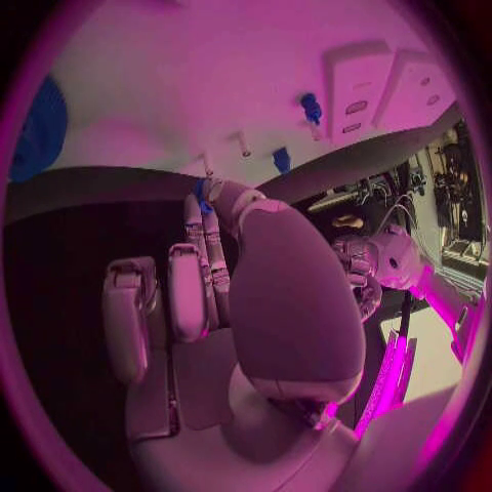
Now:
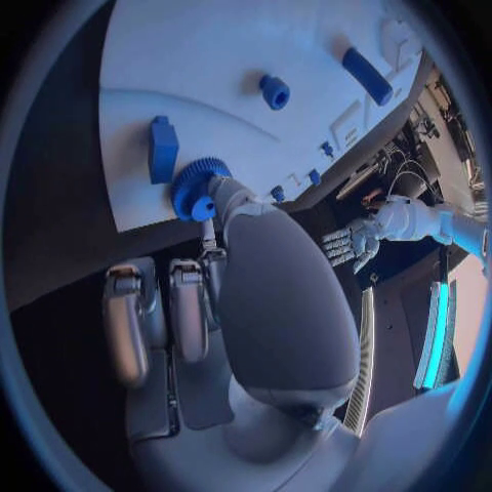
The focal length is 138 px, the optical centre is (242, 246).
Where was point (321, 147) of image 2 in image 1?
[300, 101]
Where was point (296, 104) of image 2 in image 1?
out of view
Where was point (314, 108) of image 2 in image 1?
out of view
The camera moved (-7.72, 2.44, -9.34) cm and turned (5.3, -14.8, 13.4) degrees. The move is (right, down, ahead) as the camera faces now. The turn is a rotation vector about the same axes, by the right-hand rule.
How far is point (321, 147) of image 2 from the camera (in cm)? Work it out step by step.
In image 1: (300, 101)
Lens distortion: too large to triangulate
Estimated depth ~ 17.6 cm
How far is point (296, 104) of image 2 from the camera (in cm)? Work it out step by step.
In image 1: out of view, so can't triangulate
Estimated depth ~ 8.7 cm
